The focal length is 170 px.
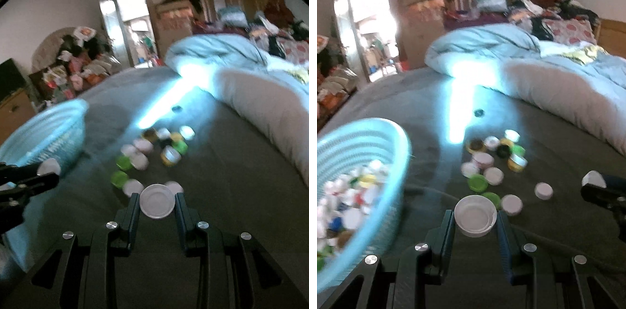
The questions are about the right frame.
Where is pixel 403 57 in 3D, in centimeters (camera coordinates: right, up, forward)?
(-69.9, 103.1, 146.3)

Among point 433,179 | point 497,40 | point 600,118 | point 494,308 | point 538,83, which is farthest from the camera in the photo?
point 497,40

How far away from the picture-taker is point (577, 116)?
0.41m

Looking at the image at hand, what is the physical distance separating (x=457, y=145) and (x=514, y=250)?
0.32 m

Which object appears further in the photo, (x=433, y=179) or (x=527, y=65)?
(x=527, y=65)

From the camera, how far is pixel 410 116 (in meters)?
0.51

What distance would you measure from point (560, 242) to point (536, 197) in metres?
0.09

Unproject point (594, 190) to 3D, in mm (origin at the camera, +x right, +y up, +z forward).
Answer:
(120, -32, 132)

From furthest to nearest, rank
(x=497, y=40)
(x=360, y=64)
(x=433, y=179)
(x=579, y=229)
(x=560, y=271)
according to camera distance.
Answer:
(x=360, y=64) > (x=497, y=40) > (x=433, y=179) > (x=579, y=229) > (x=560, y=271)

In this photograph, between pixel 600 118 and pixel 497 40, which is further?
pixel 497 40

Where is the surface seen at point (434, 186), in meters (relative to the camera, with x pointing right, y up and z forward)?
(-0.066, -0.057, 0.297)

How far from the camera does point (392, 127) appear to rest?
0.26 m

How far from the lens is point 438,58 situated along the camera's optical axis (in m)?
0.80

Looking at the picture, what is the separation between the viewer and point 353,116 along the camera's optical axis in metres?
0.60

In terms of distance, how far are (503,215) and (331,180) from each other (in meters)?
0.40

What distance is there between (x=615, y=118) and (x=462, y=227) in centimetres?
47.0

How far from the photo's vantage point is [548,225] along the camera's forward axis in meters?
0.23

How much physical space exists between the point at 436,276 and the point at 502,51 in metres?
1.02

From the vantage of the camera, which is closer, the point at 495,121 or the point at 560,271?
the point at 560,271

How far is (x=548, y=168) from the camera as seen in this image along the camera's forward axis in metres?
0.32

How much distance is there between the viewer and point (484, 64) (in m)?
0.65

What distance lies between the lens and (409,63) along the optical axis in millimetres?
1427

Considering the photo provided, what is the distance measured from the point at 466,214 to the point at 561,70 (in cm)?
71.6
